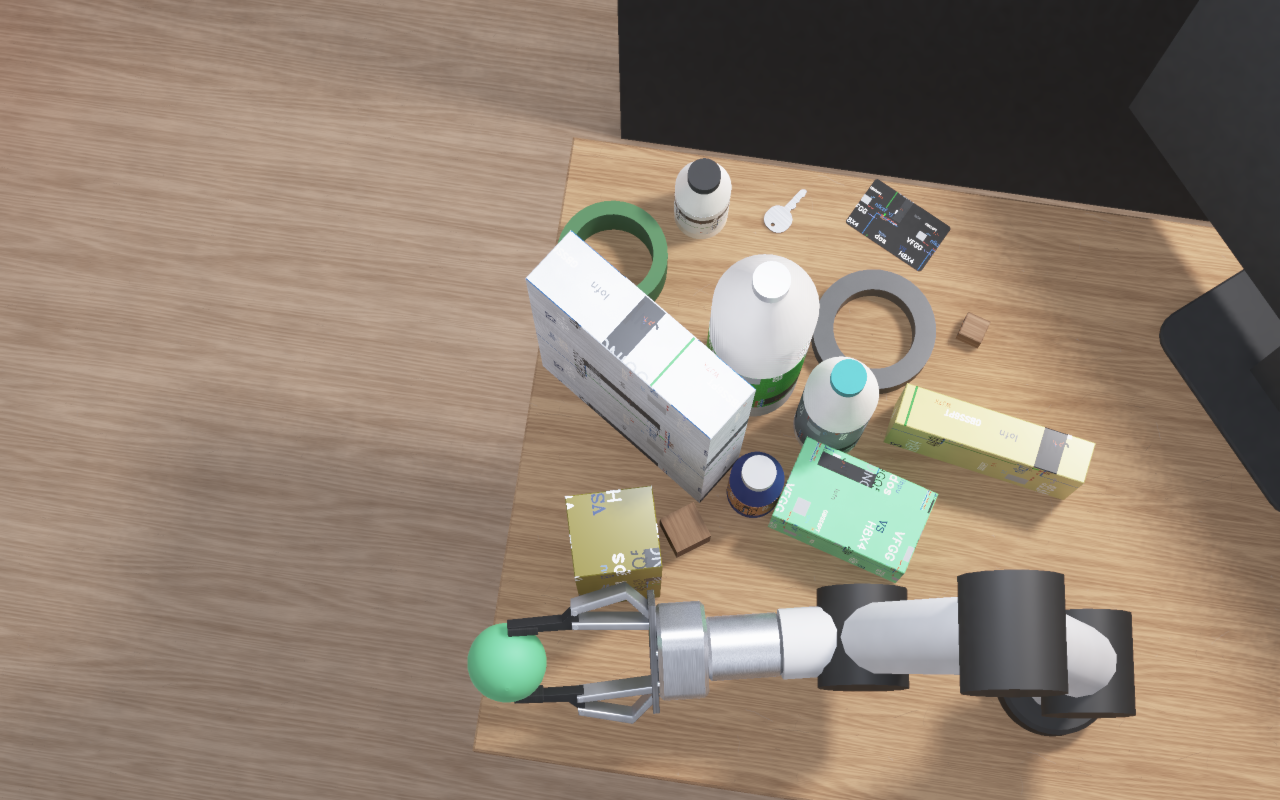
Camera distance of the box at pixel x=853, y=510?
Approximately 1.80 meters.
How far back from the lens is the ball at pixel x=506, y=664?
Its depth is about 1.68 meters.
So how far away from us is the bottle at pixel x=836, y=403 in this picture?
1.72 meters, roughly.
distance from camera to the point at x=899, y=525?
1.80 meters.
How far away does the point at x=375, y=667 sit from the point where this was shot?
About 2.73 meters.
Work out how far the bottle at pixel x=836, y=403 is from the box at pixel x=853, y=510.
Around 0.13 meters, point to point.
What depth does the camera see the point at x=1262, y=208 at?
It's about 1.75 meters away.
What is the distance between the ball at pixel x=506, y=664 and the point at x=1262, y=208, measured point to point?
Just about 0.75 meters.
